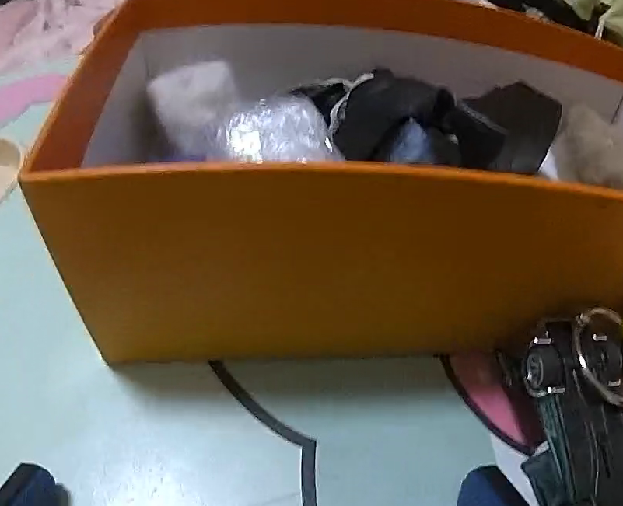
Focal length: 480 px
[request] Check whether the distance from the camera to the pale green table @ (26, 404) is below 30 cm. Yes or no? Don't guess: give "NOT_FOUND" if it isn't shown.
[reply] yes
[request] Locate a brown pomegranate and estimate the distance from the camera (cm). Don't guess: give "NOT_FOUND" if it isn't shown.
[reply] NOT_FOUND
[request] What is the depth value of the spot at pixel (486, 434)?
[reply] 12.2 cm
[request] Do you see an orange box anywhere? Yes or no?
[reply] yes
